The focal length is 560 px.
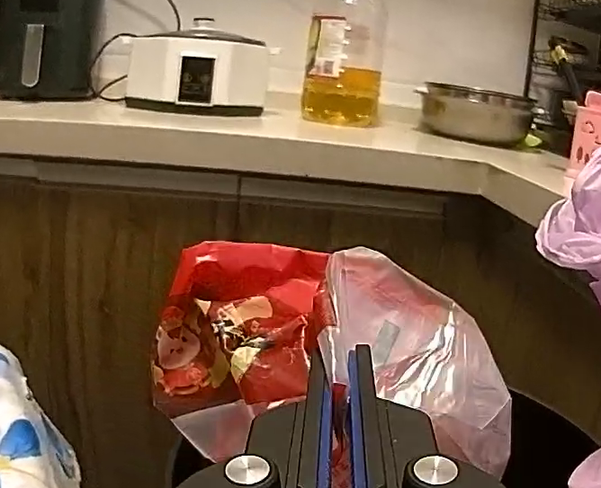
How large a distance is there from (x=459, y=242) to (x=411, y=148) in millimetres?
158

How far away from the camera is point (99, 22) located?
1048 millimetres

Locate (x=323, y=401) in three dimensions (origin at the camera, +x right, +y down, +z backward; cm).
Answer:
(0.4, 3.1, -10.5)

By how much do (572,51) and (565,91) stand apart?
11.5 centimetres

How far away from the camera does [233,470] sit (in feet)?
0.266

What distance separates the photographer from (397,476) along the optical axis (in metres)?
0.082

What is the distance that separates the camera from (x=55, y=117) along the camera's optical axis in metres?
0.729

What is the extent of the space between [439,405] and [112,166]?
0.678 metres

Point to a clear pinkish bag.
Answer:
(420,368)

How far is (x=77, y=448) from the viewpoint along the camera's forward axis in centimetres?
85.6

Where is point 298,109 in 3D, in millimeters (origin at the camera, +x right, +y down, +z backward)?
(-7, -295, -1179)

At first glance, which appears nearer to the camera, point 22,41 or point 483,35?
point 22,41

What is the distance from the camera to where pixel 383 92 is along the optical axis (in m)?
1.266

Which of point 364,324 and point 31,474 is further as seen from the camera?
point 31,474

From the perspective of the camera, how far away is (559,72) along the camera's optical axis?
1.225 m

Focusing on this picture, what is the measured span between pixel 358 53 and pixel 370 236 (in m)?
0.443

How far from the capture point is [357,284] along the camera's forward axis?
0.455 ft

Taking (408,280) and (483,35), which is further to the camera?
(483,35)
